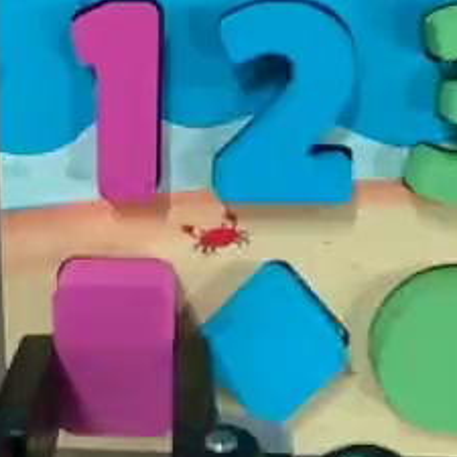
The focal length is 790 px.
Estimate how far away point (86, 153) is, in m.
0.157
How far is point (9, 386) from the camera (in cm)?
12.7
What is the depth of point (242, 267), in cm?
16.2
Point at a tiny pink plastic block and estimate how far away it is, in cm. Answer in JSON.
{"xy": [112, 303], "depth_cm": 14.6}
